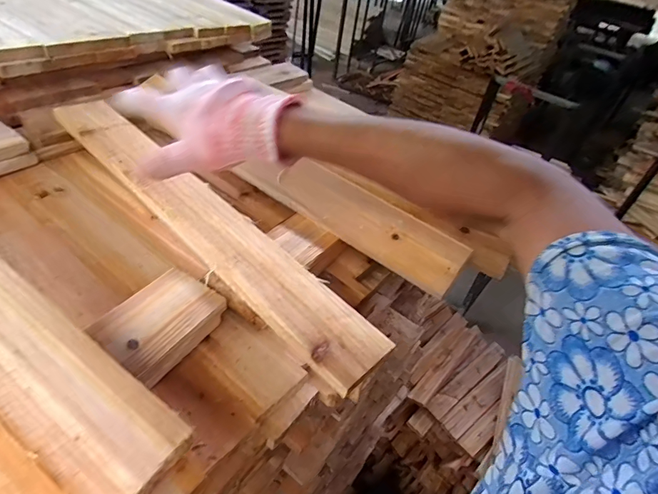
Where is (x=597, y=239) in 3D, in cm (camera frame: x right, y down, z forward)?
(17.0, -0.5, 25.6)

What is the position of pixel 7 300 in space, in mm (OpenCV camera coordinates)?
(-224, 38, 281)

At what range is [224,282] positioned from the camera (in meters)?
0.370

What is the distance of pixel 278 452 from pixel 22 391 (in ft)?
1.003

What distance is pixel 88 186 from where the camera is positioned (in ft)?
1.582

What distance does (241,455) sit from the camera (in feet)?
1.017

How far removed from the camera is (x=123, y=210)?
460mm

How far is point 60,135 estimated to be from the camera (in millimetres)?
507

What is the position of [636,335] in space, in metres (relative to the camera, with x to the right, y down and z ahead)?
(0.161, 0.046, 0.211)

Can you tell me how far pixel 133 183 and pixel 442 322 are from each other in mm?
1411

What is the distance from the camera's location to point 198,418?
1.009 ft

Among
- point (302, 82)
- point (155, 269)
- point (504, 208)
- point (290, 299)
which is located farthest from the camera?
point (302, 82)

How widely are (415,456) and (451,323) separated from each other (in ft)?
1.882

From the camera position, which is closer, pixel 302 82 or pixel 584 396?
pixel 584 396

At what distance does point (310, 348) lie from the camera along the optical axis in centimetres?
32.4

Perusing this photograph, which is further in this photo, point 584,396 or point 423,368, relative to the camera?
point 423,368

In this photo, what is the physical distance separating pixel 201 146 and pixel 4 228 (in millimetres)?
235

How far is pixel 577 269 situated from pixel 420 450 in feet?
4.300

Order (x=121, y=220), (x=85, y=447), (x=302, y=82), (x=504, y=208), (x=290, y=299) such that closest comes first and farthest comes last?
(x=85, y=447)
(x=504, y=208)
(x=290, y=299)
(x=121, y=220)
(x=302, y=82)

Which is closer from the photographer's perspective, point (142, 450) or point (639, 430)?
point (639, 430)

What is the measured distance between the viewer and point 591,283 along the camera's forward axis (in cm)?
23.9

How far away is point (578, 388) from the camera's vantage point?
0.757 ft
